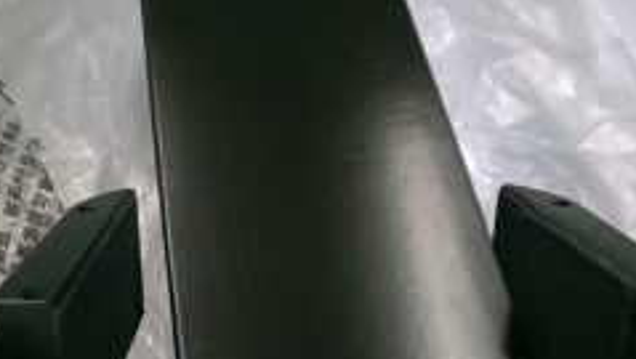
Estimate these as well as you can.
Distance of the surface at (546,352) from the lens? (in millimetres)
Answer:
73
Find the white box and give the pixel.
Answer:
Not visible.
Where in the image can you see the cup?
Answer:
Not in the image.
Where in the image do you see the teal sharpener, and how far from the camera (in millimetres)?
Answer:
No teal sharpener visible.
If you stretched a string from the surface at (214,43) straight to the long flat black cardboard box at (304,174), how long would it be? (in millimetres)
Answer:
29
